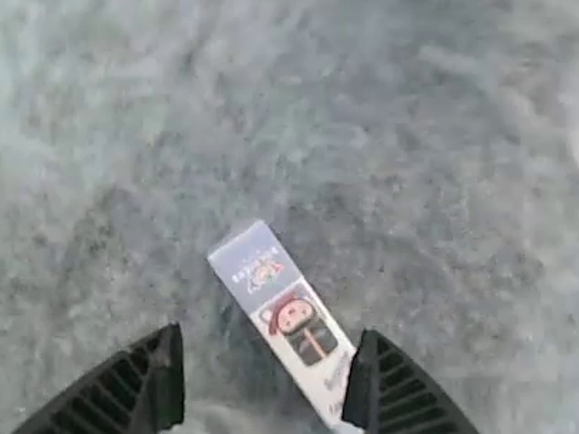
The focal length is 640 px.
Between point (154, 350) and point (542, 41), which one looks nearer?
point (154, 350)

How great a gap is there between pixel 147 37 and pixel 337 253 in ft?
0.25

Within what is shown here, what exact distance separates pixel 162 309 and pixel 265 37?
78 millimetres

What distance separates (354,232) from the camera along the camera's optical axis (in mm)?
175

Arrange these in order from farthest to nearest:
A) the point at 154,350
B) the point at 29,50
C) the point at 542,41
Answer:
the point at 542,41 > the point at 29,50 > the point at 154,350

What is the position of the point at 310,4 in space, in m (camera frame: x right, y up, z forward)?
(0.006, 0.058, 0.179)

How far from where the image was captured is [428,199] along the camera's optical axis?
181mm

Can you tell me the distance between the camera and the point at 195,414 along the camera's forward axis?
164 mm

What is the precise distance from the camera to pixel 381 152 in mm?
179

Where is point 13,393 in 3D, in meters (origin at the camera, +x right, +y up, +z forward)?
(-0.069, -0.044, 0.155)

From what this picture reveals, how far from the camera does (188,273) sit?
16.6 cm

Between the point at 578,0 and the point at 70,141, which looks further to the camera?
the point at 578,0

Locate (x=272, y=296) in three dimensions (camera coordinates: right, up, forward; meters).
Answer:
(-0.004, -0.020, 0.157)

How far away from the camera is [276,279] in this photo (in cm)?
15.8

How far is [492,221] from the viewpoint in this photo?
18.4 cm

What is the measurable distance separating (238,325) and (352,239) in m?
0.04

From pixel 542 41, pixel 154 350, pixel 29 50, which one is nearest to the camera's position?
pixel 154 350

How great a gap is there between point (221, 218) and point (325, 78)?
4.8 cm

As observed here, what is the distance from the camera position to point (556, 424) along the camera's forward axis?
184 millimetres

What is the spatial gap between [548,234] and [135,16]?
0.419ft

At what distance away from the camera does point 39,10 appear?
0.16 meters

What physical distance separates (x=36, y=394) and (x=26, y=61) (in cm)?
8.4

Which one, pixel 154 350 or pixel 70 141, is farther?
pixel 70 141
